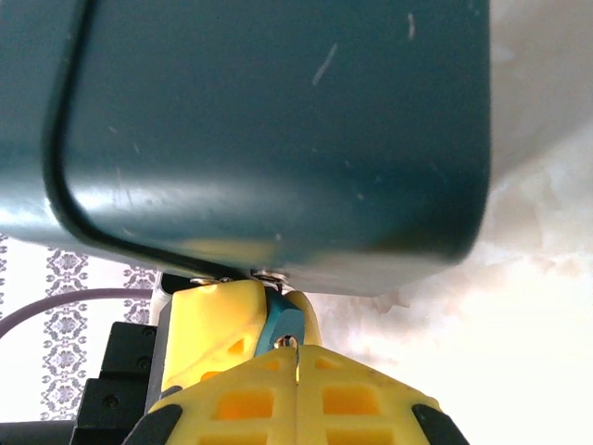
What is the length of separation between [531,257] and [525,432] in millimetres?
69

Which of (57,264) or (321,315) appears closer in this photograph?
(321,315)

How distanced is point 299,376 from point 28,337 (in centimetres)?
77.0

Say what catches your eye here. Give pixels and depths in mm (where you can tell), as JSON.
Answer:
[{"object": "tiny blue-bodied padlock", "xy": [281, 326], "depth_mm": 107}, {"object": "small grey metal key", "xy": [290, 342]}]

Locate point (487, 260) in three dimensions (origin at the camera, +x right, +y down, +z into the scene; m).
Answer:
(0.082, 0.014, 0.156)

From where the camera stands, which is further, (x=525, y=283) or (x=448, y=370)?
(x=448, y=370)

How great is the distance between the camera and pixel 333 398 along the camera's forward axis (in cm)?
7.2

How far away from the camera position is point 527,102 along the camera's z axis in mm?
134

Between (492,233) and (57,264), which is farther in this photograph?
(57,264)

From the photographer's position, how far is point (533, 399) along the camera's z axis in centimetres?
13.8

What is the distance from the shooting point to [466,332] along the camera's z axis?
0.169m

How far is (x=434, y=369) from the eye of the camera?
7.57 inches

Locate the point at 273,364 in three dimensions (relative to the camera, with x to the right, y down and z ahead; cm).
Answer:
(-0.5, 3.1, 8.0)

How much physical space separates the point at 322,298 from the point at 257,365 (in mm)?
269

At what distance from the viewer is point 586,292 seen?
0.386 ft

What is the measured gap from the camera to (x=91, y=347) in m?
0.672

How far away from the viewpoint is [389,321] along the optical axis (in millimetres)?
233
